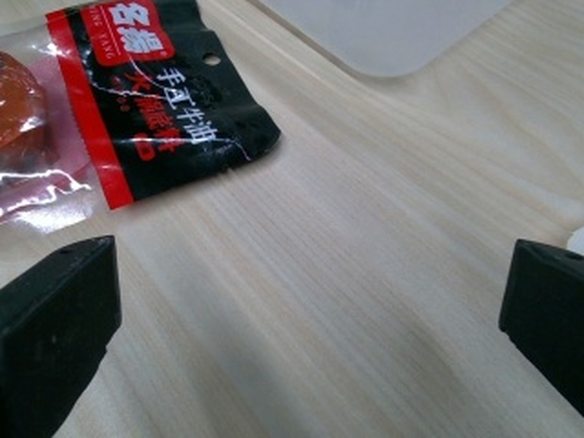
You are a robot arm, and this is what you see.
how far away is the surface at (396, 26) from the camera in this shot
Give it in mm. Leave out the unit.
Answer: 184
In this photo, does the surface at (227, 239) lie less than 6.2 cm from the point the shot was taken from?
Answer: No
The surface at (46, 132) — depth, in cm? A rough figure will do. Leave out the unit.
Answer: 14
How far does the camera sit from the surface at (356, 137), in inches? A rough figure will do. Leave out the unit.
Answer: 6
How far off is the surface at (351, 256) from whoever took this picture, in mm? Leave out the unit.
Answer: 133
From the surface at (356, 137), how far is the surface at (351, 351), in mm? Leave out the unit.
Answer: 80
